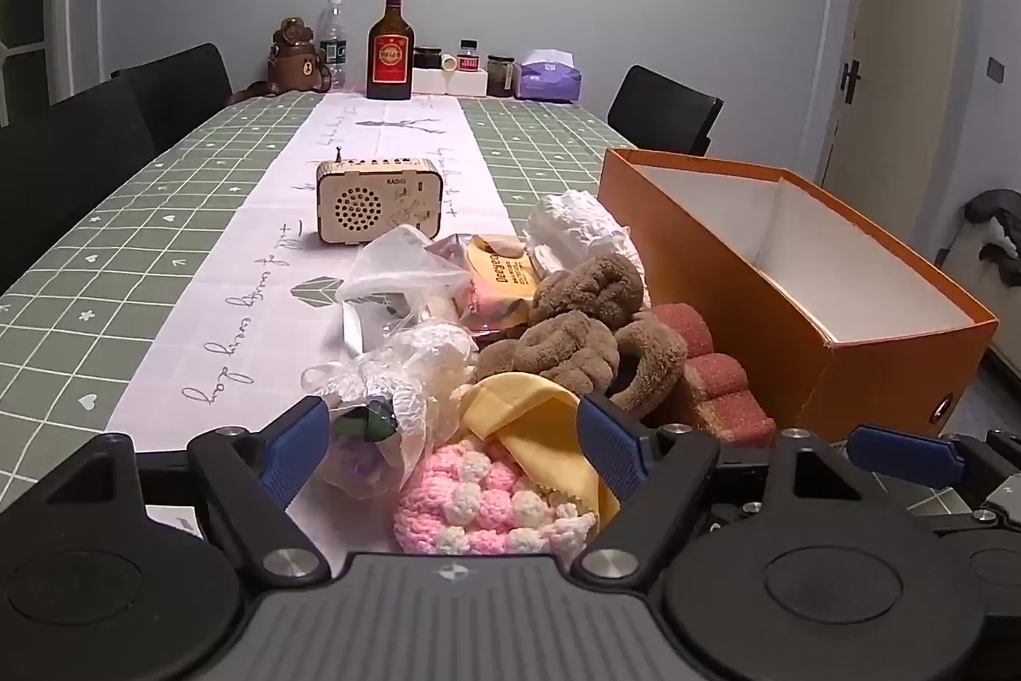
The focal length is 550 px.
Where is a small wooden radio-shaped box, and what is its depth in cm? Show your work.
Pixel: (378, 201)
Opposite edges: (316, 196), (442, 196)
Size in pixels = 442 - 316 = 126 px
Actual size ~ 11.6 cm
Depth = focal length * actual size / size in pixels = 550 * 11.6 / 126 = 50.6 cm
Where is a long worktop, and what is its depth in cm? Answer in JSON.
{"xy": [50, 299], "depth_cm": 37.7}
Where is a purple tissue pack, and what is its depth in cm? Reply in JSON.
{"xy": [550, 77], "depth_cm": 121.4}
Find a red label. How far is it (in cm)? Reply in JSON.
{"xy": [390, 44], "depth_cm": 107.2}
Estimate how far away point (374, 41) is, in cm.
106.8
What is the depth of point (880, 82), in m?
2.04
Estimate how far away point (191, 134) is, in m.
0.84
